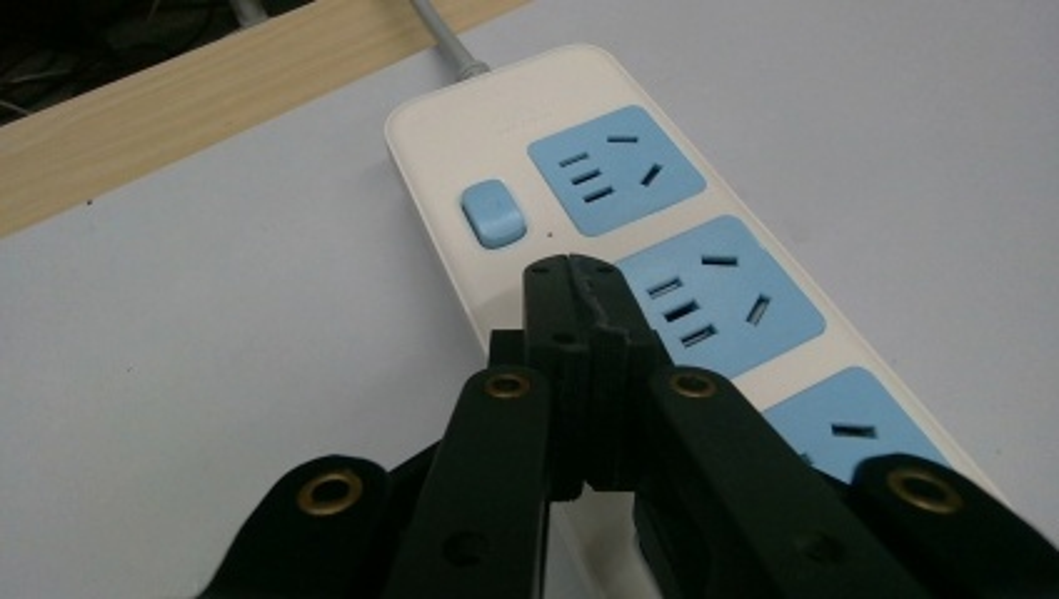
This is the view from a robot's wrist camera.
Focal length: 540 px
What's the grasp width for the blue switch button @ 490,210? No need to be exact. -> 12 millimetres
